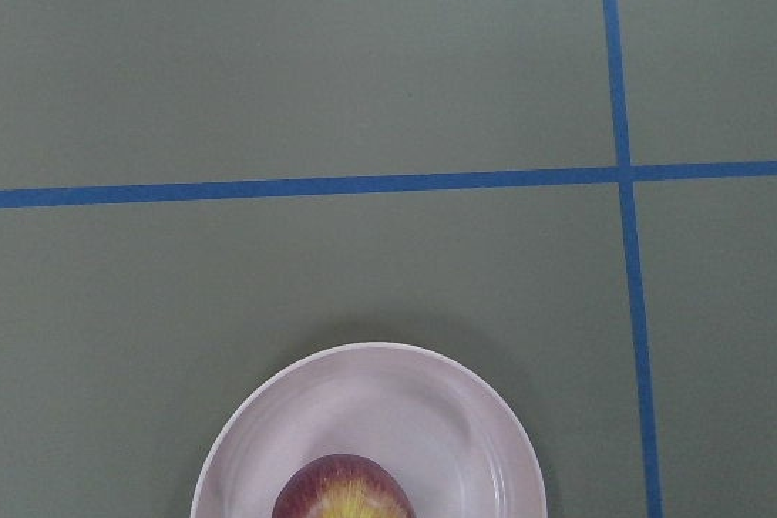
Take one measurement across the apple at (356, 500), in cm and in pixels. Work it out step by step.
Real span ≈ 6.6 cm
Opposite edges: (276, 500), (407, 500)
Apparent span = 407 − 276 = 131 px
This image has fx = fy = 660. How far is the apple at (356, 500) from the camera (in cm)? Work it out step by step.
Distance = focal length × real span ÷ apparent span = 660 × 6.6 ÷ 131 = 33.3 cm
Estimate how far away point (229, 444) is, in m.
0.365
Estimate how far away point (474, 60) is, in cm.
42.3
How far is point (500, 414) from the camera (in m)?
0.383
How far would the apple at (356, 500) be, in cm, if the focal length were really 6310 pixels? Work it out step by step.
Distance = focal length × real span ÷ apparent span = 6310 × 6.6 ÷ 131 = 317.9 cm
